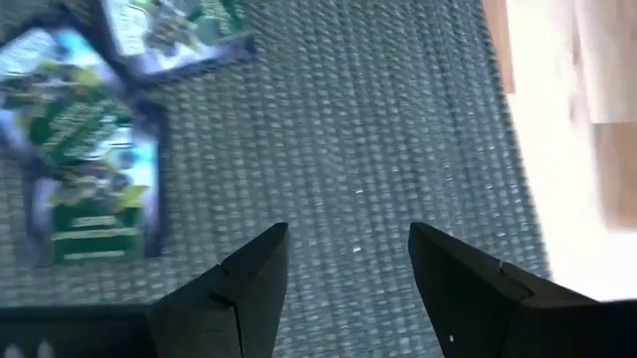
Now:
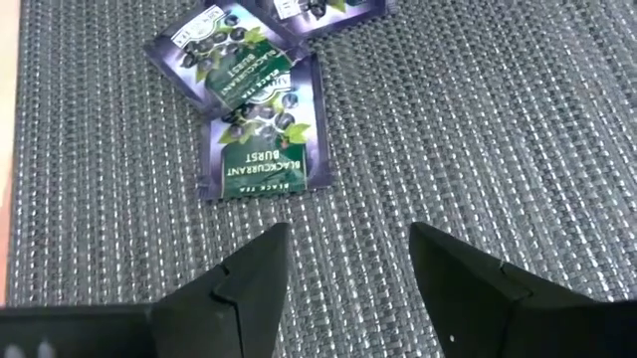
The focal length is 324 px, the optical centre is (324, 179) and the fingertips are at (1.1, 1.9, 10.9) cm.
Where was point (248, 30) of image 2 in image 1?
[82, 69]
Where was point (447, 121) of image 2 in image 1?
[294, 187]
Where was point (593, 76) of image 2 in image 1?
[440, 147]
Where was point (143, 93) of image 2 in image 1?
out of view
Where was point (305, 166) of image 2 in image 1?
[140, 231]
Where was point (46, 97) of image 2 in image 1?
out of view
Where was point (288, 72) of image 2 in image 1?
[127, 124]
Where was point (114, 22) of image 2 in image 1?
out of view
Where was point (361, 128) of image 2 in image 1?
[206, 190]
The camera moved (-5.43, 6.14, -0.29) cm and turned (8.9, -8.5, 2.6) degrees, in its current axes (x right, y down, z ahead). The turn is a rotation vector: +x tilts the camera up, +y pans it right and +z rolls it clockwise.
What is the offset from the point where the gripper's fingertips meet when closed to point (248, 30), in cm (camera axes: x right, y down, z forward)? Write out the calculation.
In image 1: (82, 69)
Lens distortion: small
Corrected for the turn = (82, 69) rotated by (-8.9, 8.5, -2.6) degrees = (154, 139)
Shift in y = 139 - 30 = 109 px
Pixels from centre = 139 - 179 = -40 px
Depth = (focal length · move down - pixels from centre · move ahead) / shift = (324 · 6.14 - (-40) · (-0.29)) / 109 = (1989.36 - 11.6) / 109 = 1977.76 / 109 = 18.1 cm
Right of the camera = (x - centre x) · depth / focal length = (248 - 324) · 18.1 / 324 = -4.2 cm
Down from the camera = (y - centre y) · depth / focal length = (30 - 179) · 18.1 / 324 = -8.3 cm
From the fingertips = (right, down, depth) - fingertips = (-4.2, -8.3, 18.1) - (1.1, 1.9, 10.9) = (-5.3, -10.2, 7.2) cm
Is that point where the fingertips would close? no
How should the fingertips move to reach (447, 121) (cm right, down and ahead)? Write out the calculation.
In image 1: (294, 187)
Lens distortion: small
Corrected for the turn = (294, 187) rotated by (-8.9, 8.5, -2.6) degrees = (344, 238)
Shift in y = 238 - 121 = 117 px
Pixels from centre = 238 - 179 = 59 px
Depth = (focal length · move down - pixels from centre · move ahead) / shift = (324 · 6.14 - 59 · (-0.29)) / 117 = (1989.36 - (-17.11)) / 117 = 2006.47 / 117 = 17.1 cm
Right of the camera = (x - centre x) · depth / focal length = (447 - 324) · 17.1 / 324 = 6.5 cm
Down from the camera = (y - centre y) · depth / focal length = (121 - 179) · 17.1 / 324 = -3.1 cm
From the fingertips = (right, down, depth) - fingertips = (6.5, -3.1, 17.1) - (1.1, 1.9, 10.9) = (5.4, -5.0, 6.2) cm
Is that point where the fingertips would close? no
